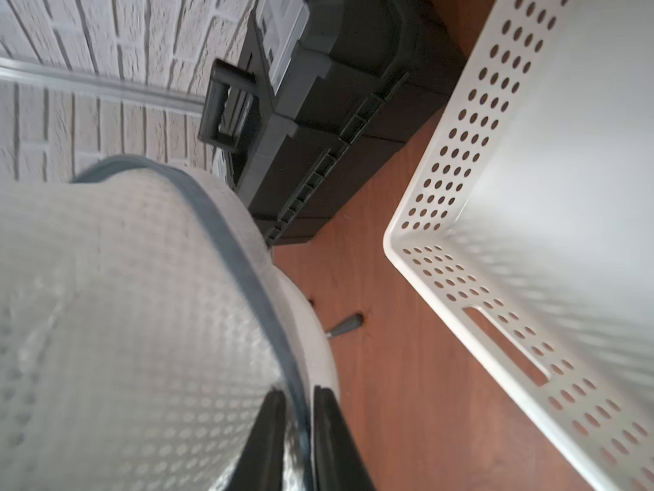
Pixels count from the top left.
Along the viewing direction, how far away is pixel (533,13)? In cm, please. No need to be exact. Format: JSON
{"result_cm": 23}
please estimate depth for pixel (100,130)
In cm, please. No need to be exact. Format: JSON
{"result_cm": 64}
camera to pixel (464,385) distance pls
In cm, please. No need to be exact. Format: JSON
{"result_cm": 33}
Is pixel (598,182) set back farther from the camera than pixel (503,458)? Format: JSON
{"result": false}
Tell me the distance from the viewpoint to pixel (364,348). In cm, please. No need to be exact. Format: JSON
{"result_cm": 47}
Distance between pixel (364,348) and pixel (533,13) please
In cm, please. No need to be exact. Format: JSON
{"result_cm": 40}
